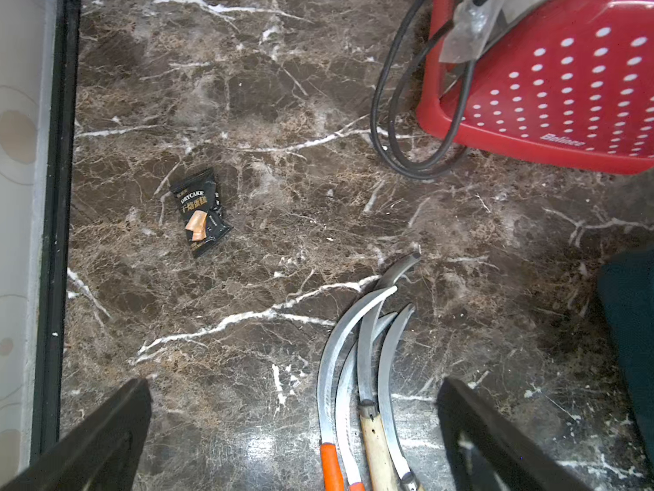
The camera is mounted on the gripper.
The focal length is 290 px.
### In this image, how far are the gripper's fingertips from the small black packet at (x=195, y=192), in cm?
Roughly 26 cm.

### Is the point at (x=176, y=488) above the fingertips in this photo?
No.

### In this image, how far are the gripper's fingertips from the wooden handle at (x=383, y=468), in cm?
Roughly 27 cm.

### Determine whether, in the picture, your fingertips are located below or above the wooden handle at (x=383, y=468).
Above.

